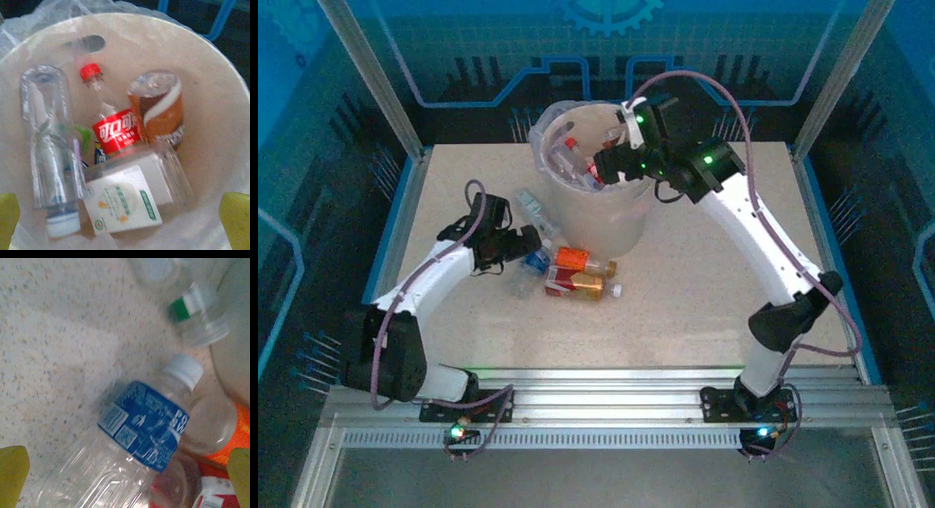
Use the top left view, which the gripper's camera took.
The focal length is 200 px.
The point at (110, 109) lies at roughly 28.2 cm from the camera.
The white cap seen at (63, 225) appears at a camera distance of 18.1 cm.
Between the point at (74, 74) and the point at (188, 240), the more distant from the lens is the point at (74, 74).
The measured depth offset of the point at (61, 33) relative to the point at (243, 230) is 16.0 cm.
